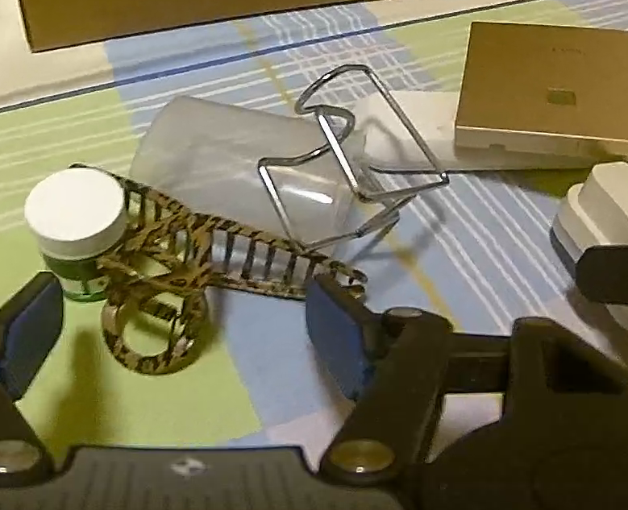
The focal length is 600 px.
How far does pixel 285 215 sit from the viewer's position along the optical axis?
179 millimetres

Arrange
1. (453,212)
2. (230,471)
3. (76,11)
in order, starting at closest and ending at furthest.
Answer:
(230,471) → (453,212) → (76,11)

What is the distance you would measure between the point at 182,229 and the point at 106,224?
23 millimetres

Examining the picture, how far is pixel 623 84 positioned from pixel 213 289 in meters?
0.18

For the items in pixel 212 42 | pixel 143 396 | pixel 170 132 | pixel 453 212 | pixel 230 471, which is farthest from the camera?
pixel 212 42

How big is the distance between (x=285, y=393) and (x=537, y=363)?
9.9 centimetres

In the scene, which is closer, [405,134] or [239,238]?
[239,238]

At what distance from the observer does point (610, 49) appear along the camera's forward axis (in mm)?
240

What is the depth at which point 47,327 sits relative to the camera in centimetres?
12.0

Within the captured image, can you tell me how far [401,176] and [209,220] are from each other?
91 mm

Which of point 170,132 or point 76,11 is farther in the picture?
point 76,11

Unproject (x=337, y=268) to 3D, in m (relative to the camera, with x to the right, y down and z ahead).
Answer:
(0.007, 0.004, 0.185)

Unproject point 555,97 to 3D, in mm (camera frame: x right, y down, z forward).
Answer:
(100, -58, 224)

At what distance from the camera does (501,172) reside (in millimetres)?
244

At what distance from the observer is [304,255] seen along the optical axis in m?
0.18

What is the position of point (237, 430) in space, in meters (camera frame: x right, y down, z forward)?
(-0.020, 0.050, 0.166)

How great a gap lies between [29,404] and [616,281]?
0.18m

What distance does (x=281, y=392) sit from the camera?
0.17 metres

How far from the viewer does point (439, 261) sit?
0.698 ft

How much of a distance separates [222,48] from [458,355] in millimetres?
224

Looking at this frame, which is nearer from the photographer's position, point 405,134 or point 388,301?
point 388,301

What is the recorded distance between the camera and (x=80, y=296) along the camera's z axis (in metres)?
0.18

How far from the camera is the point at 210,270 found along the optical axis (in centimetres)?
18.4
